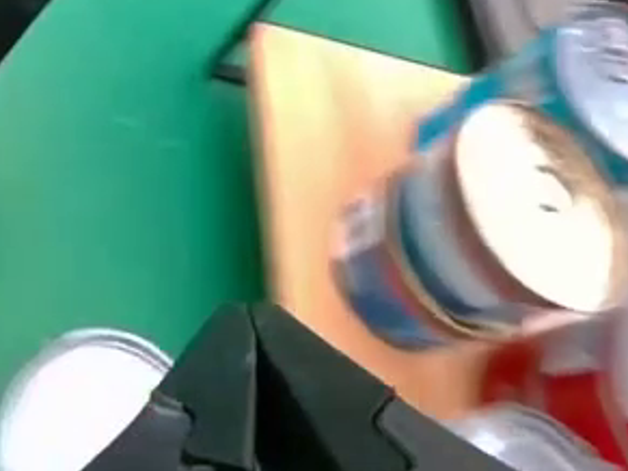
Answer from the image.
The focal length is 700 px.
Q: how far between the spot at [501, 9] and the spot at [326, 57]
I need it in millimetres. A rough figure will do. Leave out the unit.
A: 219
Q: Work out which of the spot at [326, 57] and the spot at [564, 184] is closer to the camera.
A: spot at [564, 184]
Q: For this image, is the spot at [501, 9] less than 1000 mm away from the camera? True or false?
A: true
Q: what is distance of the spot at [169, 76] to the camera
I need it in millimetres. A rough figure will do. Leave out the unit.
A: 373
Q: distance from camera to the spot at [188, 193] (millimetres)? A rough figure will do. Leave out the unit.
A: 353
